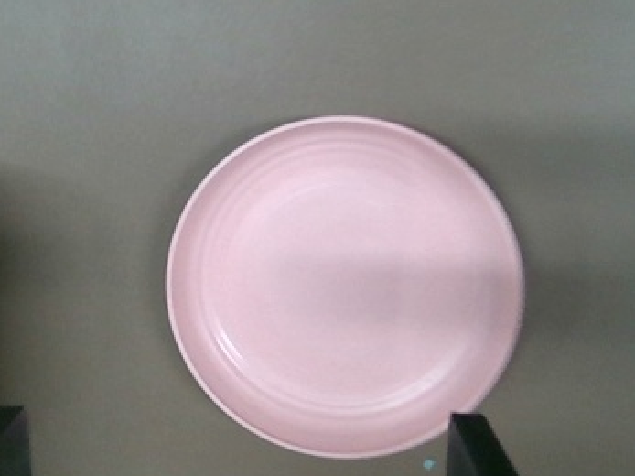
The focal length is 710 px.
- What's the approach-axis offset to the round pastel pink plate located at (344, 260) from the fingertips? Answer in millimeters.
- 252 millimeters
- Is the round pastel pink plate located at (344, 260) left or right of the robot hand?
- Right
